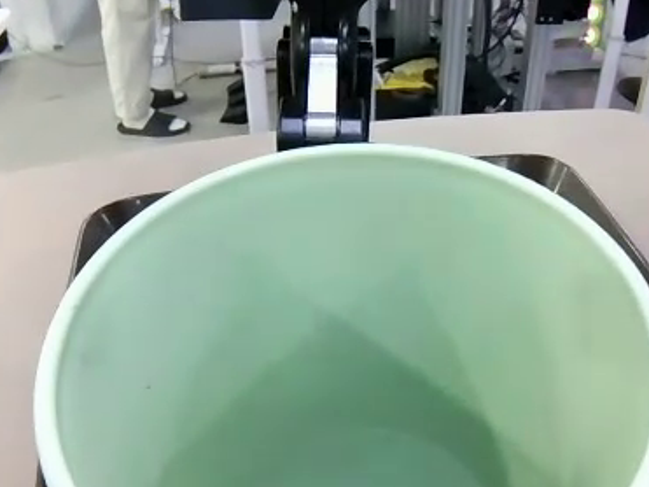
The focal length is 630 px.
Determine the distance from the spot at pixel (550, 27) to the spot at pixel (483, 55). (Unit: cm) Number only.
22.2
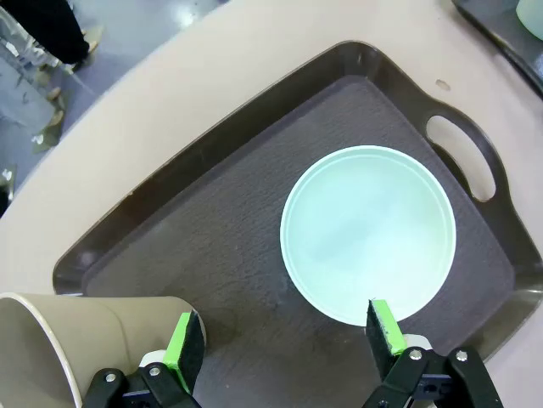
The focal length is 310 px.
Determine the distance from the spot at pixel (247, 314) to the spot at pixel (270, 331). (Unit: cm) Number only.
2.3
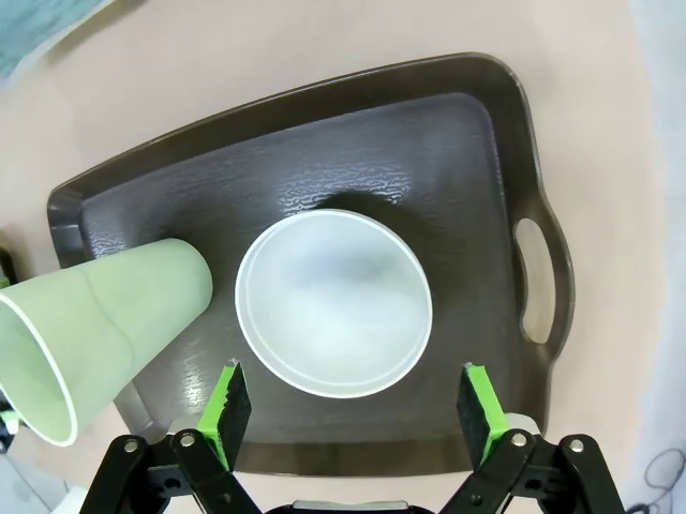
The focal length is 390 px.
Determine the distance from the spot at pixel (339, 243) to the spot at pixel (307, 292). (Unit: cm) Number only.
4.3
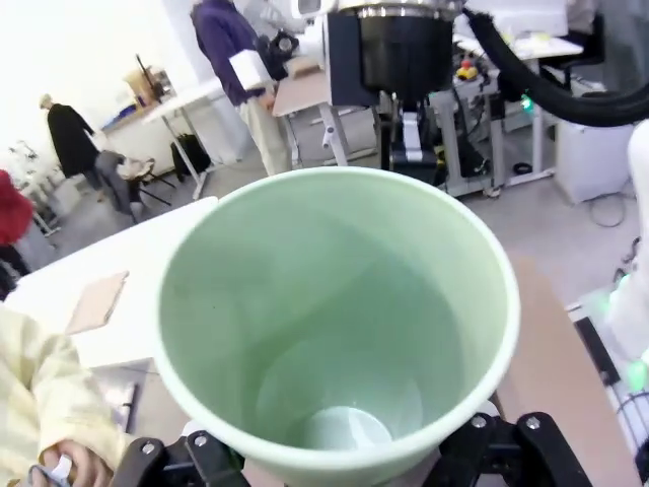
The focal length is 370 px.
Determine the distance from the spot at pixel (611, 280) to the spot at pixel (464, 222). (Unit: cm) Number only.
186.8
